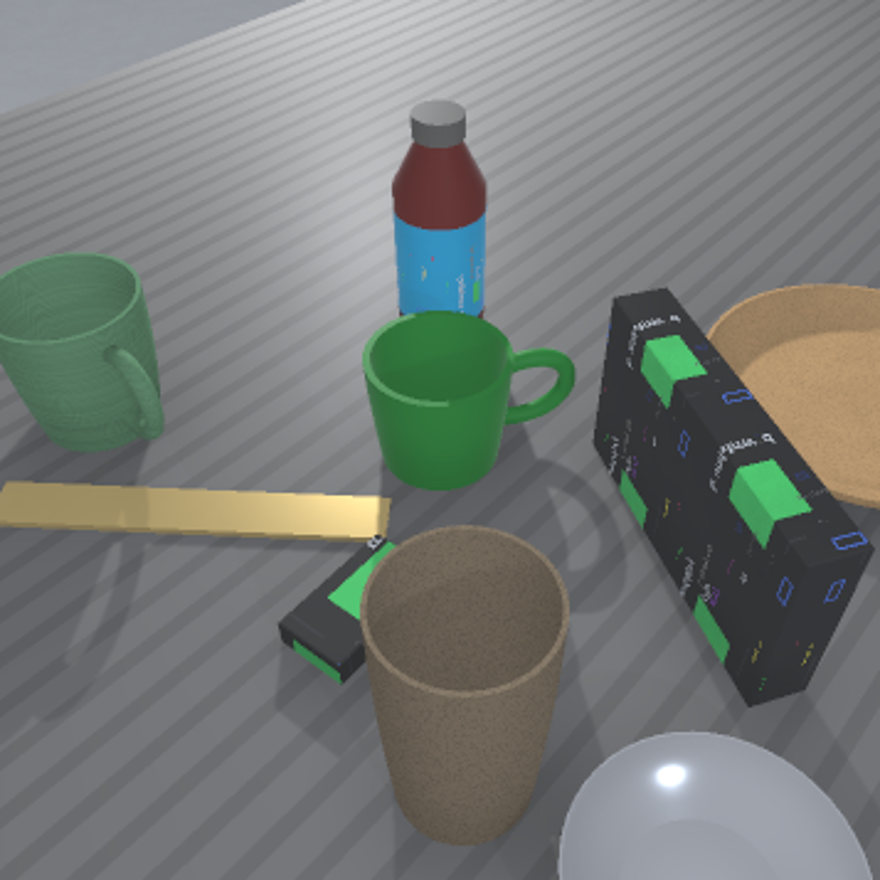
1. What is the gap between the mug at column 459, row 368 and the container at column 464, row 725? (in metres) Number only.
0.124
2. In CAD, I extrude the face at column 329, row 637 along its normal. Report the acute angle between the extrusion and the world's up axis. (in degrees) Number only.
1
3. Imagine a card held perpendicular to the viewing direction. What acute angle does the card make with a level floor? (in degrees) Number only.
46
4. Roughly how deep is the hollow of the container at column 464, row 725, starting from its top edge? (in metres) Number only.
0.113
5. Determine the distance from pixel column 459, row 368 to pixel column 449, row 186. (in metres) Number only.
0.100
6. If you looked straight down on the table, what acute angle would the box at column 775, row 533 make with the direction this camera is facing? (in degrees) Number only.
16
